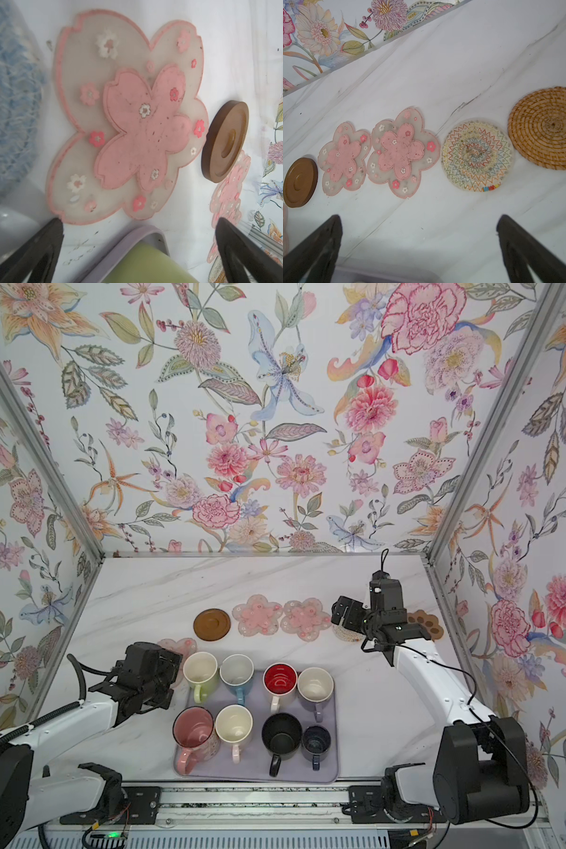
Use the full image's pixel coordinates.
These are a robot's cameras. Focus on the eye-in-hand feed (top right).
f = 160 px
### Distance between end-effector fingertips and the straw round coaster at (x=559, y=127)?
About 22.7 cm straight-line.

